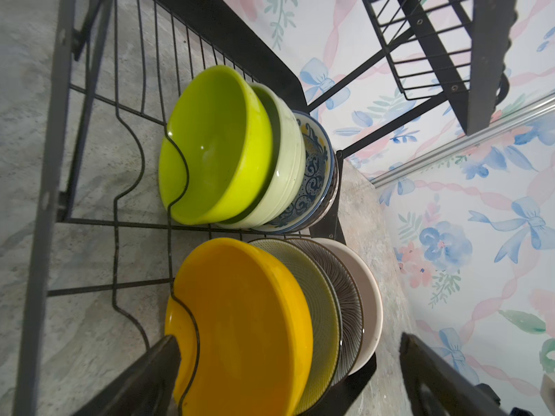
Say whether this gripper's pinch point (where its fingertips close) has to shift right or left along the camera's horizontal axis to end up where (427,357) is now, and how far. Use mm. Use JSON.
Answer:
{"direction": "right", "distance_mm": 44}

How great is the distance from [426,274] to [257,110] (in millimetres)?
781

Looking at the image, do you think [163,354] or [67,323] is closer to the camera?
[163,354]

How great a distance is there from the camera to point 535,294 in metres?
0.540

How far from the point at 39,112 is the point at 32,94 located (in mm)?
13

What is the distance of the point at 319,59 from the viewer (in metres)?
0.440

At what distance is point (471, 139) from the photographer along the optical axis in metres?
0.687

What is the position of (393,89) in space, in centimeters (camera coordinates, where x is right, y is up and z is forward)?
(26.9, 25.7, 52.6)

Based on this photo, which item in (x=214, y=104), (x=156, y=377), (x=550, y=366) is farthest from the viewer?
(x=550, y=366)

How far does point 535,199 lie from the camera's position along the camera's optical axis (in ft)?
1.900

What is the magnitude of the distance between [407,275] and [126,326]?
79.7cm

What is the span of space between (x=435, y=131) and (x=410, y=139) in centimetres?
7.0

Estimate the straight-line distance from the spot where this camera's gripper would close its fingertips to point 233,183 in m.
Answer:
0.085

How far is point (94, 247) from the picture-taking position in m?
0.157

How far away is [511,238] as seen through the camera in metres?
0.593

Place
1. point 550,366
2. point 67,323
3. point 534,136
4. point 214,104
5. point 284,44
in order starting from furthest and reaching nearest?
point 534,136 > point 550,366 > point 284,44 > point 214,104 > point 67,323

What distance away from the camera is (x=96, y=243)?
15.9cm

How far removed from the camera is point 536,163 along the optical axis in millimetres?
595

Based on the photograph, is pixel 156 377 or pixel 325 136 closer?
pixel 156 377

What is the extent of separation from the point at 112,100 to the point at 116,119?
0.017 metres

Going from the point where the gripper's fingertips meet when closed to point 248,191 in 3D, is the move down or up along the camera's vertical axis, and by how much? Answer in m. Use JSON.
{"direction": "up", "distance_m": 0.061}

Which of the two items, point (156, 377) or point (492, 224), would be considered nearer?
point (156, 377)

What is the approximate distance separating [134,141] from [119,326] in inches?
5.19

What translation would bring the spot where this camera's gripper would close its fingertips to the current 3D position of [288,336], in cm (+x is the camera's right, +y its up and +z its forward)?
(0.0, -0.5, 1.4)

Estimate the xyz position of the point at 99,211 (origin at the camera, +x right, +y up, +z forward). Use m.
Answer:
(-0.120, -0.002, 0.166)

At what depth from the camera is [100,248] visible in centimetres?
15.9

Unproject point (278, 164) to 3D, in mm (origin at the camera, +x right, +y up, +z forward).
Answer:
(1, 27, 155)
